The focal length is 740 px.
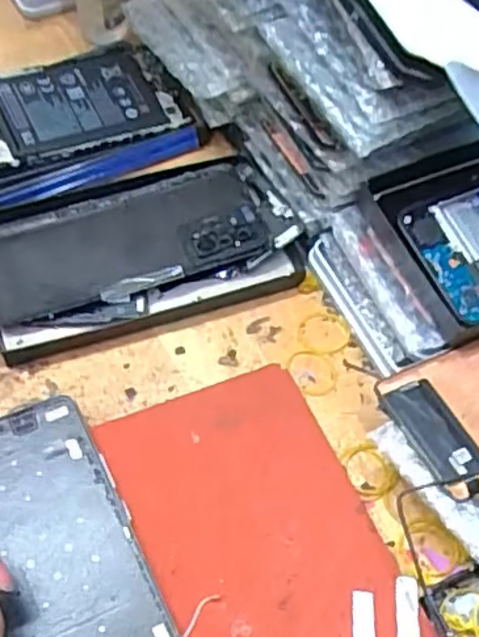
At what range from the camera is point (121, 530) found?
33.3 cm

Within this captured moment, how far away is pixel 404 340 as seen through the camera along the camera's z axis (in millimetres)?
379

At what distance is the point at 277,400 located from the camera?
1.281 ft

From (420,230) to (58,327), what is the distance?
198 millimetres

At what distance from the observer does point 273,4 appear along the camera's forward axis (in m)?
0.397

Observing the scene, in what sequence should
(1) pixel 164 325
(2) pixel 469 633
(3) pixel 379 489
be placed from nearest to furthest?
(2) pixel 469 633 → (3) pixel 379 489 → (1) pixel 164 325

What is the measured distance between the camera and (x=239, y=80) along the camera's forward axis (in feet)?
1.451

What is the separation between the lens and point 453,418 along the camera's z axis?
348 millimetres

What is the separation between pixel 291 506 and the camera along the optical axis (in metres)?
0.352

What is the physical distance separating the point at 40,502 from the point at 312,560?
129 millimetres

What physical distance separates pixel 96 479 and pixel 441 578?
169mm

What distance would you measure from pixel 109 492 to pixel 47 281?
13.4 centimetres

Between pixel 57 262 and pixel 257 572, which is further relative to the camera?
pixel 57 262

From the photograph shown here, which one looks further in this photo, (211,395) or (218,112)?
(218,112)

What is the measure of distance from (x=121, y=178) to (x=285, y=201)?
0.098 meters

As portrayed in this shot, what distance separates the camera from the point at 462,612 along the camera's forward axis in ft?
1.080

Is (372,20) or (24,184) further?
(24,184)

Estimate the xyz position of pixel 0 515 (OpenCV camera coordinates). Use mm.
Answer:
(-109, 90, 332)

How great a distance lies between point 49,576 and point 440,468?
182mm

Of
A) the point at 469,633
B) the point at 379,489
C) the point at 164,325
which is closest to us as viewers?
the point at 469,633

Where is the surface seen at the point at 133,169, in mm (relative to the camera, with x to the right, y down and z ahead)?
(-64, -88, 458)

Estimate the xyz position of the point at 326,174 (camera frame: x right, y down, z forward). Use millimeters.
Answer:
(47, -77, 413)

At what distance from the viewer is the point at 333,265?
431mm
